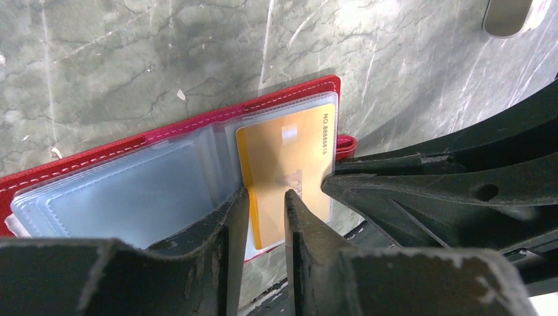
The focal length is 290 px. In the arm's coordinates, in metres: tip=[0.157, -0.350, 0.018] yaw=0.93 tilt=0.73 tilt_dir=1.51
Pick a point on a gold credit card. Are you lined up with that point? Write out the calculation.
Gold credit card: at (285, 144)
Spot straight below the gripper: (262, 189)
Gap right in the picture ≈ 0.013 m
Gap up in the picture ≈ 0.025 m
Picture right, in the arm's axes = (cos(yaw), sin(yaw)) = (cos(0.93), sin(0.93)) = (0.598, 0.802)
Picture up, in the arm's axes = (-sin(yaw), cos(yaw)) = (-0.802, 0.598)
Move = gap right × picture right + gap up × picture up = 0.013 × (0.598, 0.802) + 0.025 × (-0.802, 0.598) = (-0.012, 0.025) m
New position = tip + move = (0.157, -0.350) + (-0.012, 0.025) = (0.145, -0.325) m
Distance to move = √((-0.012)² + 0.025²) = 0.028 m
Lined up (within 0.02 m)? 0.028 ≥ 0.02, so no
